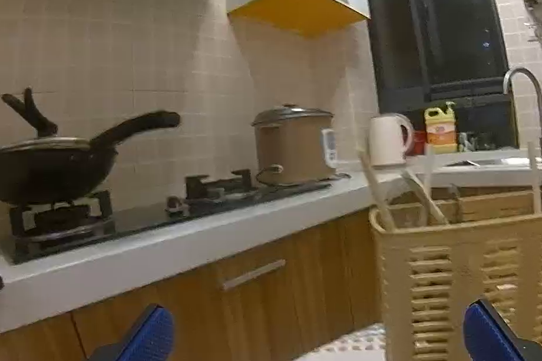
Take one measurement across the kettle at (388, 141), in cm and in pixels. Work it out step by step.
Real span ~ 20.8 cm
Opposite edges: (368, 141), (414, 141)
Span in pixels = 414 - 368 = 46 px
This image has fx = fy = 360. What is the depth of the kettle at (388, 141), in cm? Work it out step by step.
Depth = focal length * real span / span in pixels = 360 * 20.8 / 46 = 162.8 cm
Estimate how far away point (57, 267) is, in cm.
31.9
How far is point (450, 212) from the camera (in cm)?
26.9
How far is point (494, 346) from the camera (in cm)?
8.7
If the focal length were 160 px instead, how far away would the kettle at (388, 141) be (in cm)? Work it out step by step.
Depth = focal length * real span / span in pixels = 160 * 20.8 / 46 = 72.3 cm
